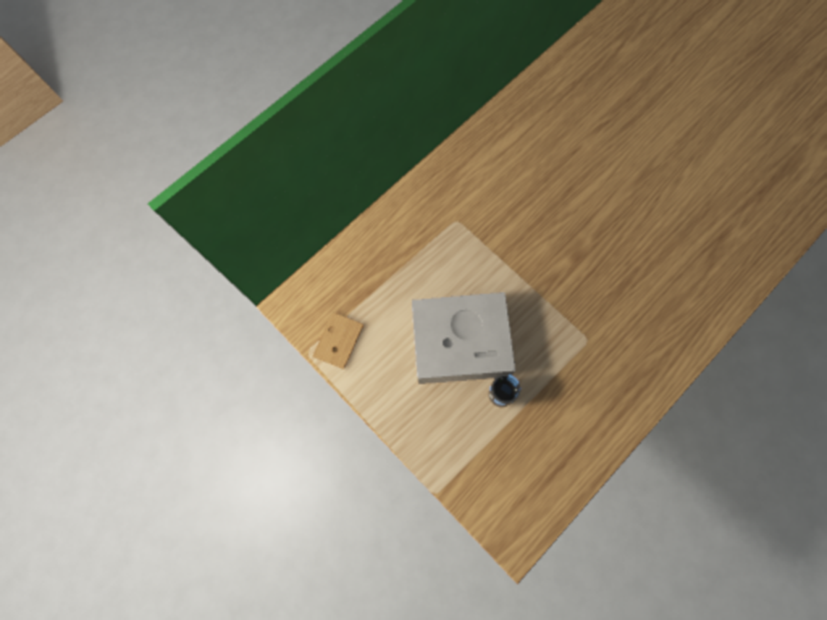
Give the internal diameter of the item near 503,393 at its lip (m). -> about 0.041 meters
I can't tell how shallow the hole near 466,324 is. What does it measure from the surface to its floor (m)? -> about 0.005 meters
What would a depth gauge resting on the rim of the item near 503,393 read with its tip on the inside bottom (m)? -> about 0.062 meters
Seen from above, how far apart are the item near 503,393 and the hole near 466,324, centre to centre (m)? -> about 0.127 meters
